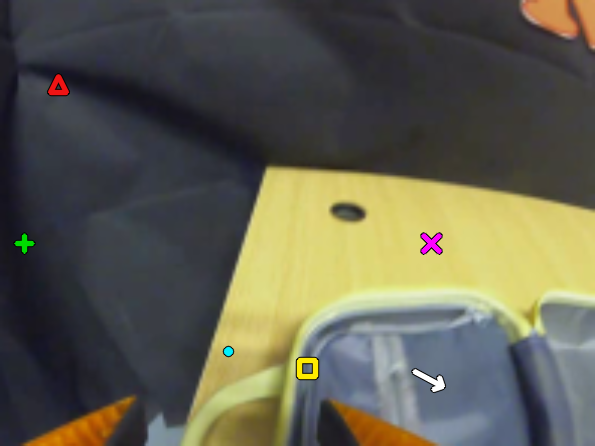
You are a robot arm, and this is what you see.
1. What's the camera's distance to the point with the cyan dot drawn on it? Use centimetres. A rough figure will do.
28 cm
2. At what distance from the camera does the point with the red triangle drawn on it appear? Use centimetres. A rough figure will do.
41 cm
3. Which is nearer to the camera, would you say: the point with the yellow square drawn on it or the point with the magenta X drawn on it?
the point with the yellow square drawn on it
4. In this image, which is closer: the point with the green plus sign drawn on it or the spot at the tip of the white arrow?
the spot at the tip of the white arrow
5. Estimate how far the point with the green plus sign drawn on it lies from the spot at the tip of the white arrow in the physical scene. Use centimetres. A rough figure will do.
63 cm
